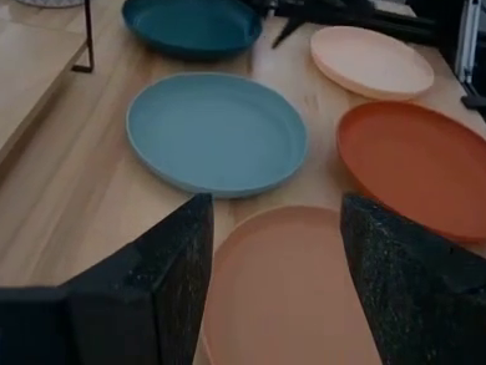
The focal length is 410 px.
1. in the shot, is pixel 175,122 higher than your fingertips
yes
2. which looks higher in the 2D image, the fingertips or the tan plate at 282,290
the fingertips
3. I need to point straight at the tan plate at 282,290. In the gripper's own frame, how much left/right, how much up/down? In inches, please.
right 0.6 inches, down 6.0 inches
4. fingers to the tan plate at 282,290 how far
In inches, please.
8.4 inches
